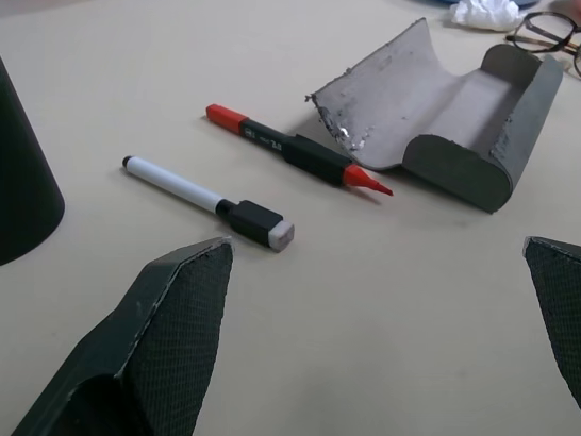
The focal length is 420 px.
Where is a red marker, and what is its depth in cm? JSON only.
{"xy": [299, 150], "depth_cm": 22.9}
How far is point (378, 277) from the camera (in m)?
0.179
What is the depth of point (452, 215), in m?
0.210
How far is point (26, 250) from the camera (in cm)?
18.3
